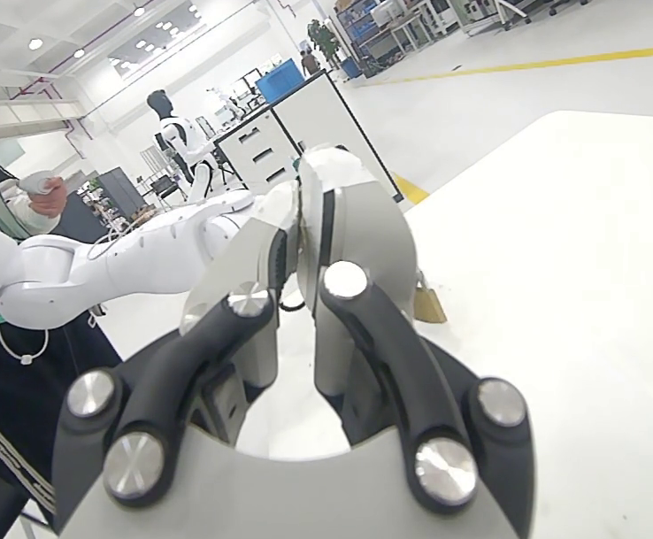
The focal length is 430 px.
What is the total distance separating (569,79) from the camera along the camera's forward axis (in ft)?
8.82

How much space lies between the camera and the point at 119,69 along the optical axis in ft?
19.46

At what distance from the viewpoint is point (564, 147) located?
0.60 m

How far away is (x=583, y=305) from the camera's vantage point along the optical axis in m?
0.39

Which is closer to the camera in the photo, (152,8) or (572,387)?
(572,387)

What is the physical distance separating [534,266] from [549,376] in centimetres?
13.7

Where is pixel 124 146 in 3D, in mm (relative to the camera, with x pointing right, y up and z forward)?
(-3108, 1870, 6053)

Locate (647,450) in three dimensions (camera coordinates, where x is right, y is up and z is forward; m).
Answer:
(0.192, -0.107, 0.286)

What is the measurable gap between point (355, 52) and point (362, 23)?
45.3 cm

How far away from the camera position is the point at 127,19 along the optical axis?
5.57m

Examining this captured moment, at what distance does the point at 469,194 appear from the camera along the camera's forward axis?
2.137ft

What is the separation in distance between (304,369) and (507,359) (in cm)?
23.9

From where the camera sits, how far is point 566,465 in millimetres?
308

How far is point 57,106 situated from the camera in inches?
224.58

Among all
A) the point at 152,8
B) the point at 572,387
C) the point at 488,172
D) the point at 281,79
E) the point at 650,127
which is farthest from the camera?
the point at 152,8

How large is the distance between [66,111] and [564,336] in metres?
7.19

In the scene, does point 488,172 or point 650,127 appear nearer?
point 650,127
